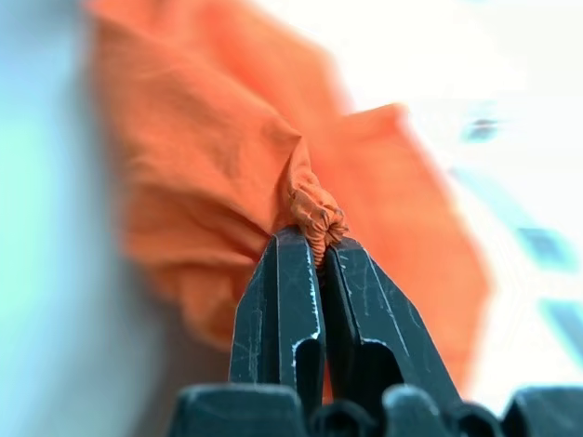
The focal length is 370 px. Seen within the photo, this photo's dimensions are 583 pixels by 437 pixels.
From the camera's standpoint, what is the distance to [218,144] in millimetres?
117

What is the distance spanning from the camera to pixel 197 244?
113 millimetres

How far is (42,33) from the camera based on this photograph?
22.1 centimetres

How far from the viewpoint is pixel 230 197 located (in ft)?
0.348

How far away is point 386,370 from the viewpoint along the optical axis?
61mm

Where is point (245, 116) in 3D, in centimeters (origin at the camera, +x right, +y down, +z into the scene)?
(-1.5, -3.4, 12.1)

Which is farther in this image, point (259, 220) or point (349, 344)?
point (259, 220)

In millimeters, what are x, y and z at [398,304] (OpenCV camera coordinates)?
(19, 16, 67)

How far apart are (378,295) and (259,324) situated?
2.3 cm

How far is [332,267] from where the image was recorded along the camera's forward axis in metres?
0.075

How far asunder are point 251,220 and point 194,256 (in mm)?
23

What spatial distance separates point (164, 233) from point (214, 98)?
49 mm

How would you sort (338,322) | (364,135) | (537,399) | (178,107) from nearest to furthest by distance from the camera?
(537,399) → (338,322) → (178,107) → (364,135)

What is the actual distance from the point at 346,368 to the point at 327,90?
0.790ft

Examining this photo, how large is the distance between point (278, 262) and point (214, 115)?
68mm

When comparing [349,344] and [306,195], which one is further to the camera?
[306,195]

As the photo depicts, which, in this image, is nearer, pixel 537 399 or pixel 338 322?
pixel 537 399

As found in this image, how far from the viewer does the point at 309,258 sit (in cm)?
7.6

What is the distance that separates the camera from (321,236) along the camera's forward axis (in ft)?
0.276

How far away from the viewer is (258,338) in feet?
0.202

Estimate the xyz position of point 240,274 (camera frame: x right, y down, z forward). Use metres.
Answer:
(-0.015, 0.017, 0.111)

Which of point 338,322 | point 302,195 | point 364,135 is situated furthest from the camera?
point 364,135
